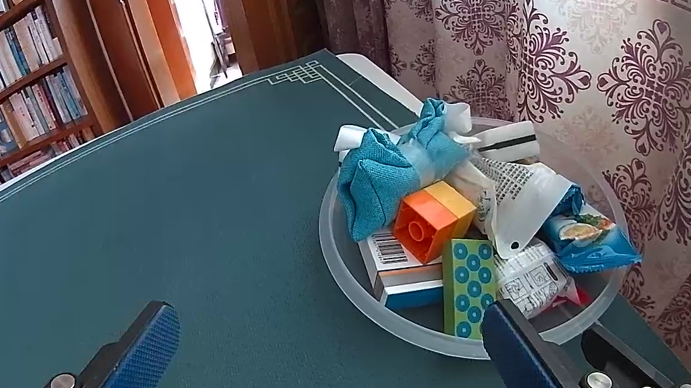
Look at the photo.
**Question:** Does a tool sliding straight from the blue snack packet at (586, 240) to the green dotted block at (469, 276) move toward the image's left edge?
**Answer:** yes

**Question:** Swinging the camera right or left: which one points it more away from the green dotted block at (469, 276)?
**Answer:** left

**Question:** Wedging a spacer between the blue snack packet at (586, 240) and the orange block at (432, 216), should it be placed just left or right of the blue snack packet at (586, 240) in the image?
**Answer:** left

